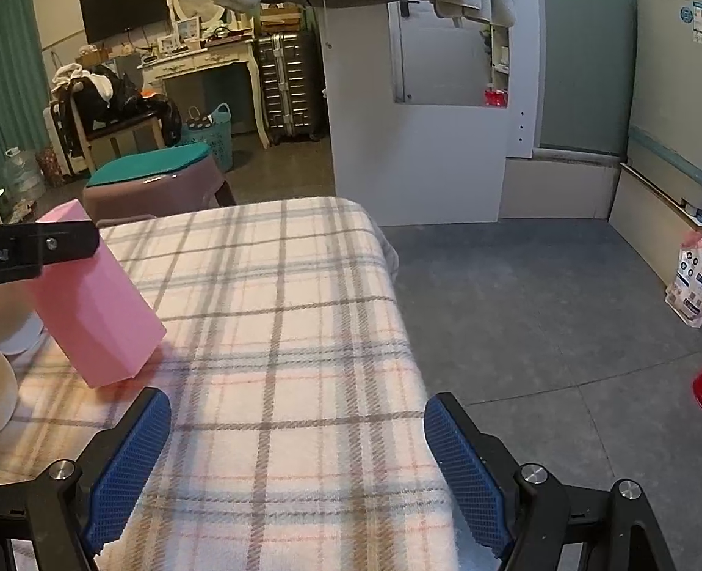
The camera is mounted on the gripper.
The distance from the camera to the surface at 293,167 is 1.95 meters.
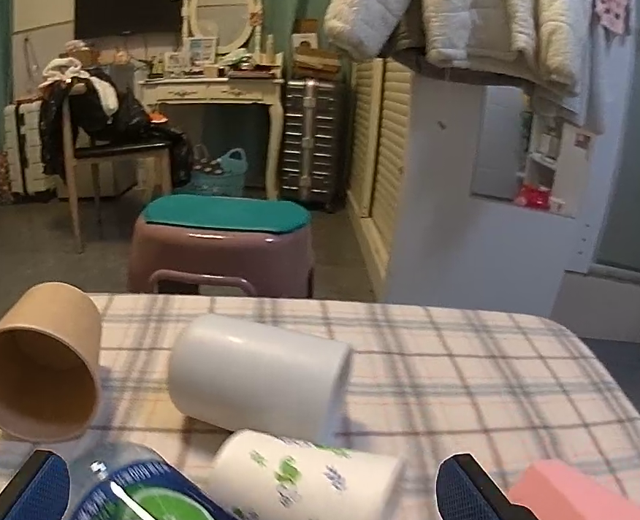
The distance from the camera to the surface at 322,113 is 2.27 meters.
